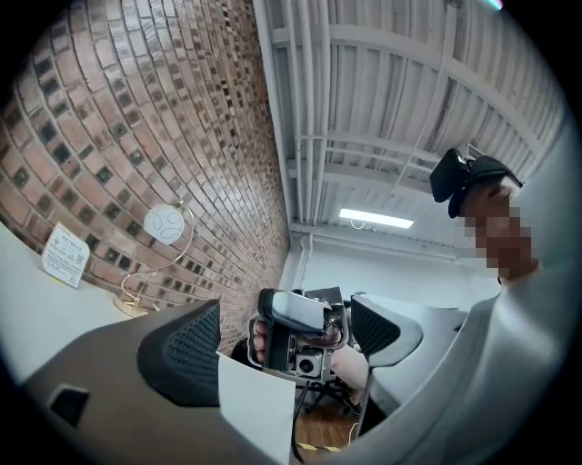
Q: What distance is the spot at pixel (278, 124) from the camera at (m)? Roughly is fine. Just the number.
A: 1.30
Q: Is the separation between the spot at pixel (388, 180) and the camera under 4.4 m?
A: Yes.
